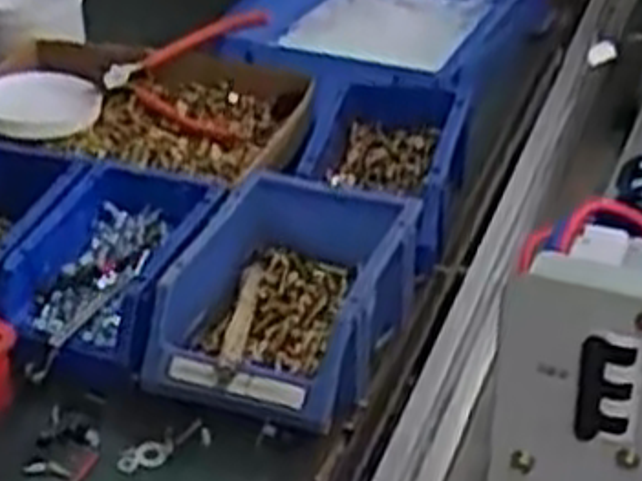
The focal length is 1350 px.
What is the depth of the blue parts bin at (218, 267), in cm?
85.9
